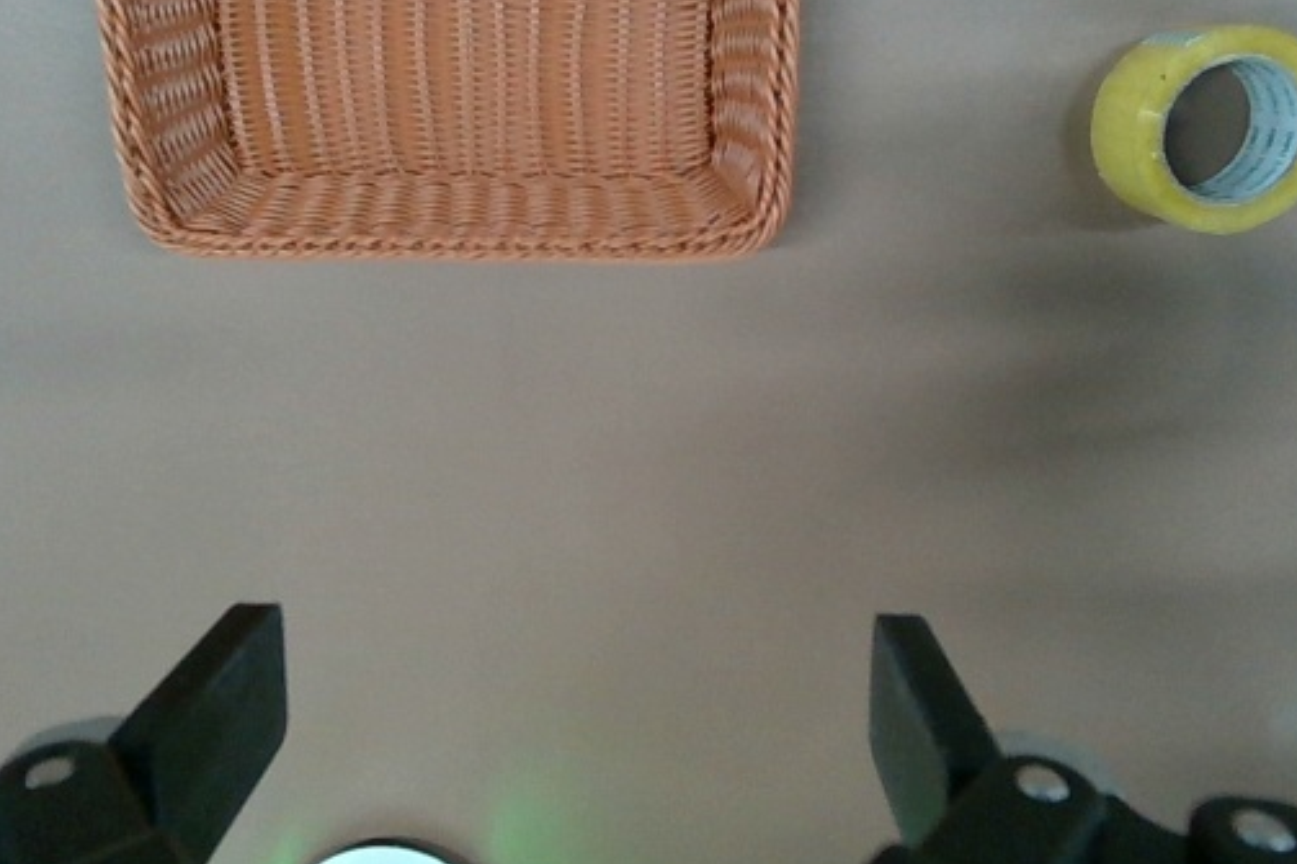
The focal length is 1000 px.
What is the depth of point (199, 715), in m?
0.122
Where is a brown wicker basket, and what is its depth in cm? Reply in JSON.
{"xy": [442, 1], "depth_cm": 54.7}
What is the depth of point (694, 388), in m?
0.612
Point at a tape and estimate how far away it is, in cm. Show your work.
Pixel: (1280, 161)
Endpoints: (1213, 29), (1213, 233)
Apparent span = 233 - 29 = 204 px
Actual span ≈ 10.9 cm
Depth = focal length * actual span / apparent span = 1000 * 10.9 / 204 = 53.4 cm
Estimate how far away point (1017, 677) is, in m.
0.670
